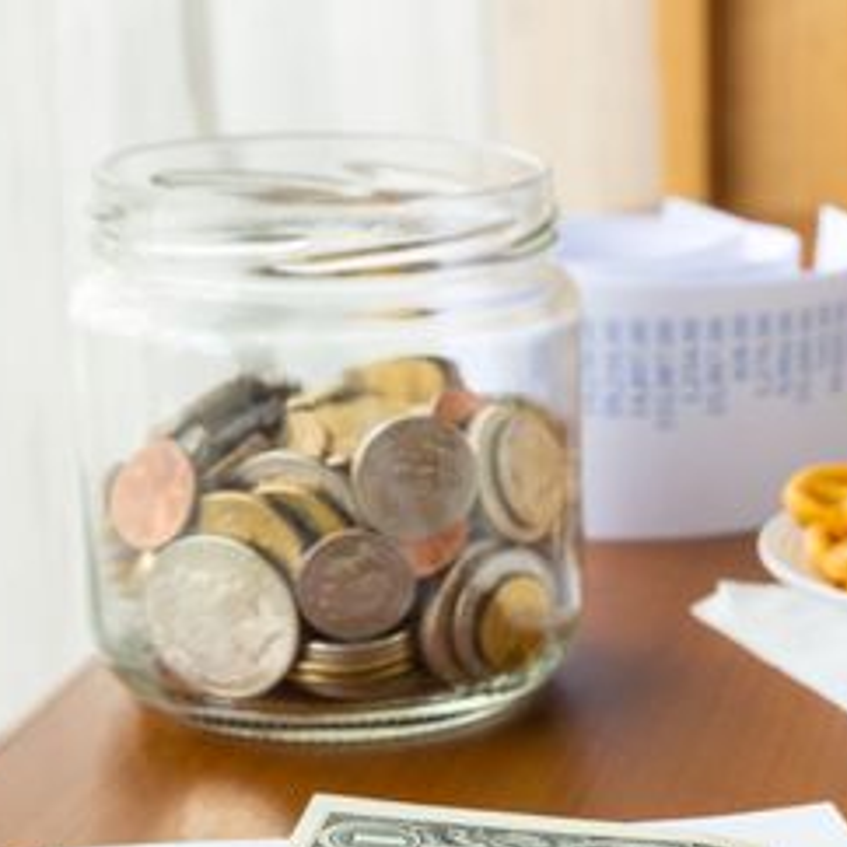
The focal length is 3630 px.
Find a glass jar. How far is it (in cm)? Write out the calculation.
Pixel: (327, 432)
Opposite edges: (306, 138), (348, 740)
Apparent size = √((348 − 306)² + (740 − 138)²) = 603 px
Real size ≈ 9.3 cm
Distance = focal length × real size ÷ apparent size = 3630 × 9.3 ÷ 603 = 56.0 cm
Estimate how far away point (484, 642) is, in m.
0.556
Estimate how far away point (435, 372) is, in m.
0.565
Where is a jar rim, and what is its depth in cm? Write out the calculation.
Pixel: (320, 204)
Opposite edges: (92, 208), (554, 204)
Apparent size = √((554 − 92)² + (208 − 204)²) = 462 px
Real size ≈ 7.2 cm
Distance = focal length × real size ÷ apparent size = 3630 × 7.2 ÷ 462 = 56.6 cm
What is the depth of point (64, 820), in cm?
52.5
